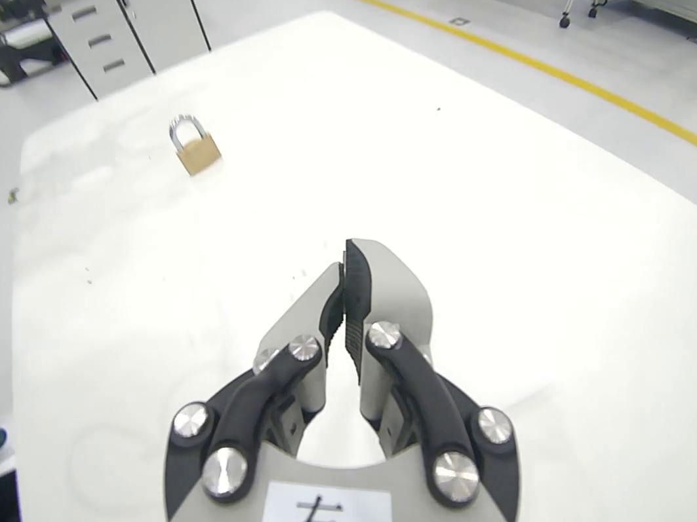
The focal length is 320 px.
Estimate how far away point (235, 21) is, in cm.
262.1
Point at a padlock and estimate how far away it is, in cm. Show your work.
Pixel: (198, 154)
Edges: (176, 151), (206, 133)
Apparent span = sqrt((206 - 176)^2 + (151 - 133)^2) = 35 px
Actual span: about 4.0 cm
Distance = focal length * actual span / apparent span = 320 * 4.0 / 35 = 36.6 cm
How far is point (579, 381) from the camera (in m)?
0.196
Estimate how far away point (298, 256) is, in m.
0.284
